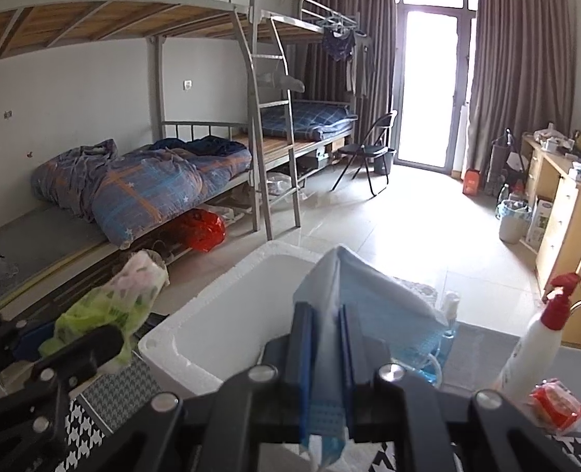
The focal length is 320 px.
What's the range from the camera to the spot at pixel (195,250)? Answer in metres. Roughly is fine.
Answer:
Somewhere near 1.99 m.
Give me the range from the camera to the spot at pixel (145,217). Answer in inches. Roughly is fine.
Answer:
The spot at pixel (145,217) sits about 46 in away.
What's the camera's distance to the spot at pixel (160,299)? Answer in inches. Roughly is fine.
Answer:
62 in from the camera.
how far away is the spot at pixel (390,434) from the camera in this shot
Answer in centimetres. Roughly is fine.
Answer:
7 cm from the camera.
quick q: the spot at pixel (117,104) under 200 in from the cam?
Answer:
Yes.
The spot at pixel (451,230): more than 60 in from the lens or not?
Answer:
Yes.
